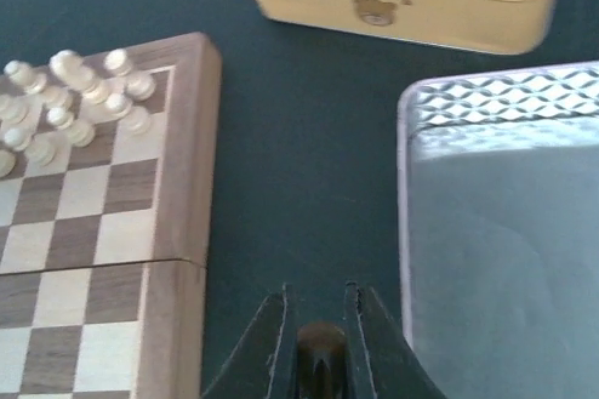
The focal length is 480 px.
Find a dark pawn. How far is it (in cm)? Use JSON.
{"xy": [319, 340], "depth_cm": 9.0}
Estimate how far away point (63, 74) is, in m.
0.267
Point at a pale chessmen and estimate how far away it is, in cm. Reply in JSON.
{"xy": [138, 81], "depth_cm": 27.5}
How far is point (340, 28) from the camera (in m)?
0.296
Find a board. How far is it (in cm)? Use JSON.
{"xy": [63, 266], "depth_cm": 24.8}
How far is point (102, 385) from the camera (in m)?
0.216
